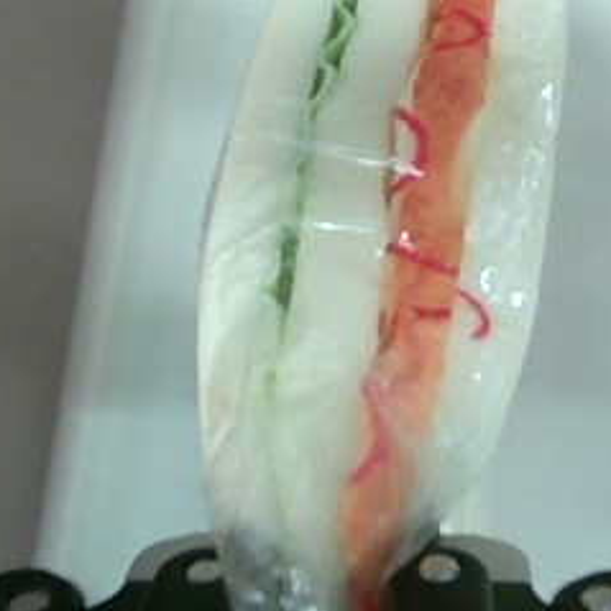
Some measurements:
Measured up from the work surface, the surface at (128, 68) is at 0.0 centimetres.
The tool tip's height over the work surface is 11.1 centimetres.
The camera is 25.1 centimetres above the work surface.
